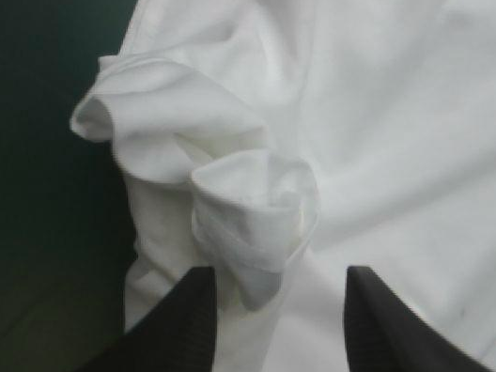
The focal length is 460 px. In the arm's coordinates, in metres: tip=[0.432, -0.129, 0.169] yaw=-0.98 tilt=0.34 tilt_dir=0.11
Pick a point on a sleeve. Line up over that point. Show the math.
Sleeve: at (255, 200)
Where the gripper would land: (276, 281)
Error right in the picture: about -0.006 m
Error up in the picture: about 0.025 m
Picture right, in the arm's axes = (cos(yaw), sin(yaw)) = (cos(-0.98), sin(-0.98)) = (0.557, -0.830)
Picture up, in the arm's axes = (-sin(yaw), cos(yaw)) = (0.830, 0.557)
Move = error right * picture right + error up * picture up = -0.006 * (0.557, -0.830) + 0.025 * (0.830, 0.557) = (0.017, 0.019) m
Goal = tip + move = (0.432, -0.129) + (0.017, 0.019) = (0.449, -0.110) m
Length of the move = sqrt(0.017^2 + 0.019^2) = 0.025 m
Lined up before moving (within 0.02 m)? 0.025 >= 0.02, so no
